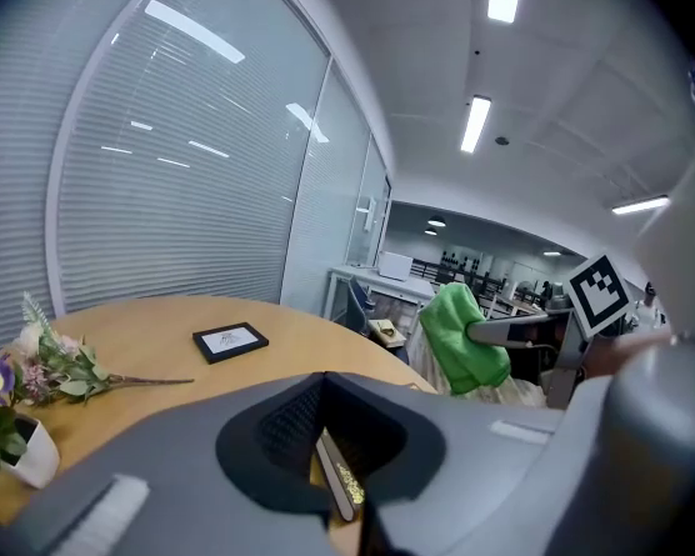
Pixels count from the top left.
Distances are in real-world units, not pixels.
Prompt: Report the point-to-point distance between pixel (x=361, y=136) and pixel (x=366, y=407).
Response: 2.29 m

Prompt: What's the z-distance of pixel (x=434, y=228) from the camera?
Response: 4.37 m

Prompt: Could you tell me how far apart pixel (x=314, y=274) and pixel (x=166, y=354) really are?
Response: 1.33 m

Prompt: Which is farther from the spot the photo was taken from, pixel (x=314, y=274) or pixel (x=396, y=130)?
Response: pixel (x=396, y=130)

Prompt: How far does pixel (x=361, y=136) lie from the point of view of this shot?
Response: 1.75 m

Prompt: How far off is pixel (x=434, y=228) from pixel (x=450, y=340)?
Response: 4.76 m

